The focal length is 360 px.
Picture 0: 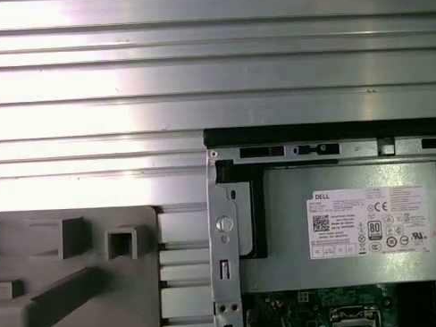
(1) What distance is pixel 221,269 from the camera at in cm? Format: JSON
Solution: {"answer_cm": 20.4}
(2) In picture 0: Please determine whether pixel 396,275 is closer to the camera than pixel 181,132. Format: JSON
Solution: {"answer": true}
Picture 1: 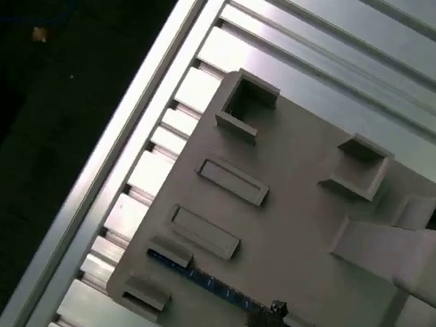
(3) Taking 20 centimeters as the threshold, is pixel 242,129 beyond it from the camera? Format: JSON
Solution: {"answer": true}
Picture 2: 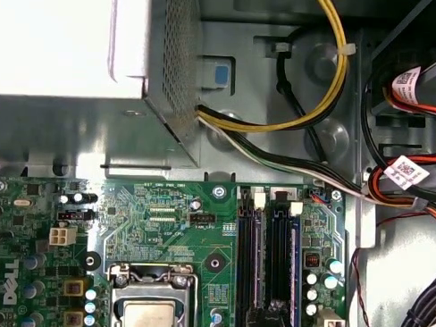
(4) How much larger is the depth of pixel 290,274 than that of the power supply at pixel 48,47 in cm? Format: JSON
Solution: {"answer_cm": 11.7}
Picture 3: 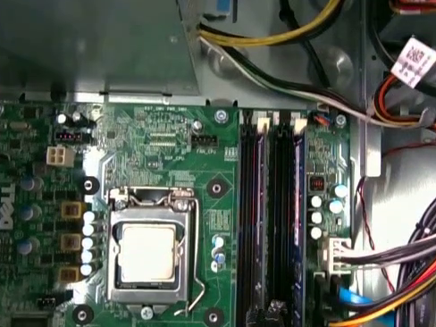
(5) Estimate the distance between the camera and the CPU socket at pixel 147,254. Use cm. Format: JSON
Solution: {"answer_cm": 20.2}
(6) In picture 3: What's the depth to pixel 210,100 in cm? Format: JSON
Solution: {"answer_cm": 22.8}
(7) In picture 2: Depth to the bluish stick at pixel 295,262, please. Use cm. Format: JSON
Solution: {"answer_cm": 20.0}
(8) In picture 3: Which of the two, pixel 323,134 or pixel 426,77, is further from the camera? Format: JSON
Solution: {"answer": "pixel 323,134"}
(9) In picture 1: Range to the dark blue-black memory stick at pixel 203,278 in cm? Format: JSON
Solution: {"answer_cm": 26.4}
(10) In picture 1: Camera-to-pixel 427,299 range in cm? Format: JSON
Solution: {"answer_cm": 13.8}
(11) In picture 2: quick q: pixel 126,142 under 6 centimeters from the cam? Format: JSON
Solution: {"answer": false}
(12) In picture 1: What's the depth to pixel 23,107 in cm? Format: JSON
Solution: {"answer_cm": 114.9}
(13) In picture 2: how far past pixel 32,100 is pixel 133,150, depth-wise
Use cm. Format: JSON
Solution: {"answer_cm": 7.7}
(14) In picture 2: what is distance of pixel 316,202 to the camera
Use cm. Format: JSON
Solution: {"answer_cm": 21.7}
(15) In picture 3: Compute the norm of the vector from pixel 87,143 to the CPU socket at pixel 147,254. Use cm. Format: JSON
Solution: {"answer_cm": 7.5}
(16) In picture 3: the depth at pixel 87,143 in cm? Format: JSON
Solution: {"answer_cm": 21.7}
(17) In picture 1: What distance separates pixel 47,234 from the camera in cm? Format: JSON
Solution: {"answer_cm": 29.2}
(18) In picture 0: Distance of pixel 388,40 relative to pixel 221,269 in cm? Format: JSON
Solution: {"answer_cm": 32.6}
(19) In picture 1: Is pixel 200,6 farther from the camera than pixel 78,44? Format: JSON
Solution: {"answer": false}
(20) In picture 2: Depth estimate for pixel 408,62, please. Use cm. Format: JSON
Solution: {"answer_cm": 16.4}
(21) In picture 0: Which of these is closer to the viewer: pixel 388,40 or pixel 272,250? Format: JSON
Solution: {"answer": "pixel 272,250"}
